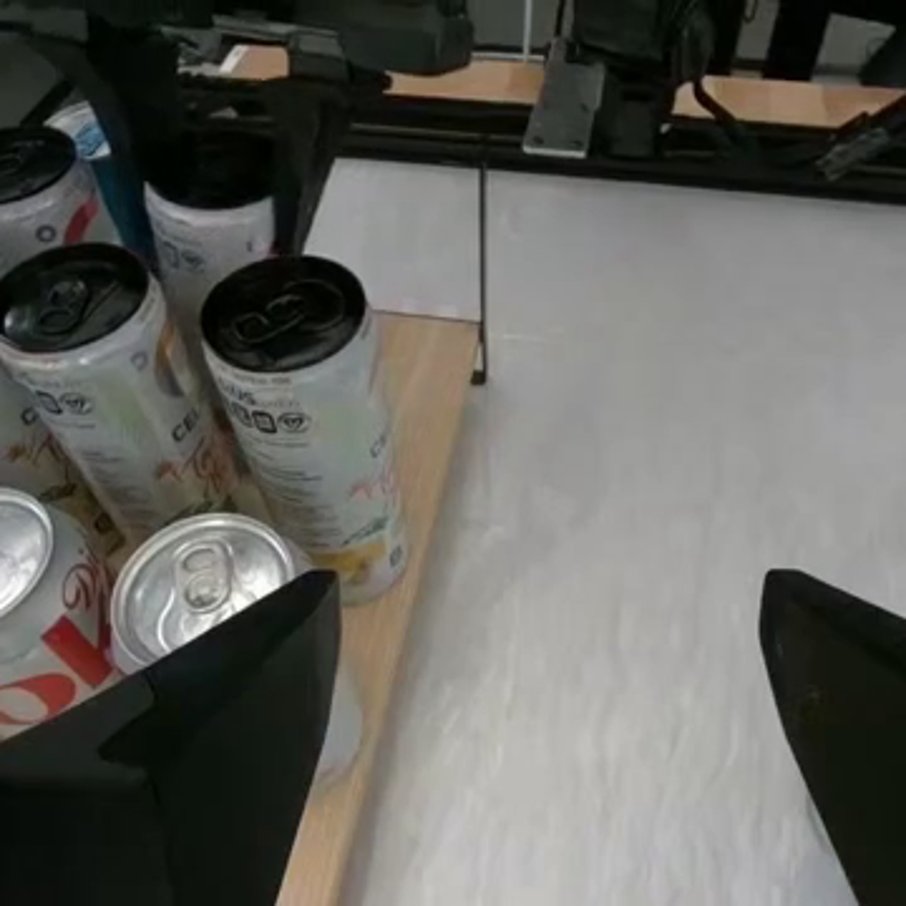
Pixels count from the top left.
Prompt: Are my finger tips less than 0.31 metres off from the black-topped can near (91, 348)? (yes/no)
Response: yes

